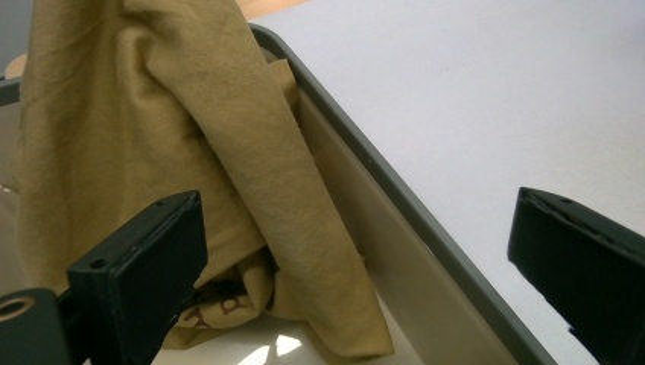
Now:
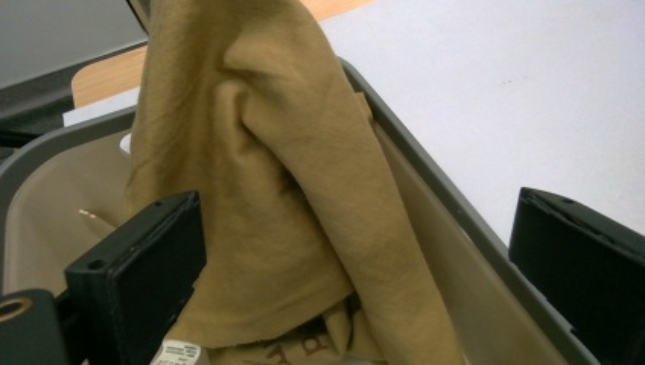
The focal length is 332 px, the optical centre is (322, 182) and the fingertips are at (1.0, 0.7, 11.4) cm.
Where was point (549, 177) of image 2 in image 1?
[480, 153]
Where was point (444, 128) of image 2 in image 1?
[384, 110]
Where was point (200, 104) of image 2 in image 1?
[103, 51]
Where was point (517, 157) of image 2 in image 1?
[451, 136]
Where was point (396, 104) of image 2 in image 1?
[337, 88]
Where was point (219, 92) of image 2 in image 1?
[121, 37]
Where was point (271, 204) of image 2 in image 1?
[174, 148]
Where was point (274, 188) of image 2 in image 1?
[177, 133]
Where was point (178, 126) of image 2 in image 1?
[74, 67]
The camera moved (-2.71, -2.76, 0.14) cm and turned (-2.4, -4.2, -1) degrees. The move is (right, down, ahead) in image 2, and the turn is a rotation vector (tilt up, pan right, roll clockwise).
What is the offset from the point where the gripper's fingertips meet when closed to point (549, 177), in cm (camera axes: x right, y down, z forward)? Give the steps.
Match in image 1: (480, 153)
Lens distortion: small
With the camera's turn undone = (480, 153) rotated by (2.4, 4.2, 1) degrees = (512, 141)
Parallax in x = 512 - 549 = -37 px
Pixels from centre = 512 - 322 = 190 px
Depth = (focal length * move right - pixels from centre * move ahead) / parallax = (332 * (-2.71) - 190 * 0.14) / (-37) = (-899.72 - 26.6) / (-37) = -926.32 / (-37) = 25.0 cm
Right of the camera ~ 17.3 cm
Down from the camera ~ -0.4 cm
From the fingertips = (right, down, depth) - fingertips = (17.3, -0.4, 25.0) - (1.0, 0.7, 11.4) = (16.3, -1.1, 13.6) cm
Between the fingers? no
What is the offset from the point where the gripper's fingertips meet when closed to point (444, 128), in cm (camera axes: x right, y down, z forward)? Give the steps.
Match in image 1: (384, 110)
Lens distortion: small
With the camera's turn undone = (384, 110) rotated by (2.4, 4.2, 1) degrees = (412, 95)
Parallax in y = 95 - 128 = -33 px
Pixels from centre = 95 - 182 = -87 px
Depth = (focal length * move down - pixels from centre * move ahead) / parallax = (332 * (-2.76) - (-87) * 0.14) / (-33) = (-916.32 - (-12.18)) / (-33) = -904.14 / (-33) = 27.4 cm
Right of the camera = (x - centre x) * depth / focal length = (444 - 322) * 27.4 / 332 = 10.1 cm
Down from the camera = (y - centre y) * depth / focal length = (128 - 182) * 27.4 / 332 = -4.5 cm
From the fingertips = (right, down, depth) - fingertips = (10.1, -4.5, 27.4) - (1.0, 0.7, 11.4) = (9.1, -5.2, 16.0) cm
Between the fingers? no
